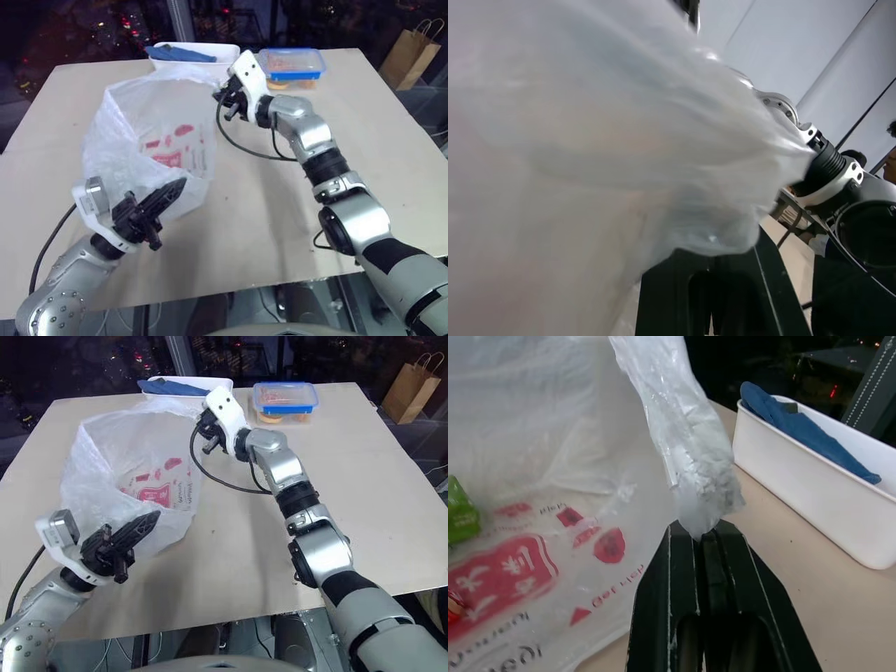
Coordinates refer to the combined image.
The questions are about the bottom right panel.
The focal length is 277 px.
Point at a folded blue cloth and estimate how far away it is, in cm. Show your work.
Position in the image: (799, 424)
Edges: (740, 390), (879, 476)
Apparent size = √((879 − 740)² + (476 − 390)²) = 163 px
Real size ≈ 19.8 cm
Distance = focal length × real size / apparent size = 277 × 19.8 / 163 = 33.6 cm
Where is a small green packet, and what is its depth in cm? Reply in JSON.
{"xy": [460, 512], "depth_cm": 24.7}
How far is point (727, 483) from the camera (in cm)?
7.5
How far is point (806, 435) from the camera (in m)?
0.34
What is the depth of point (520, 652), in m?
0.18
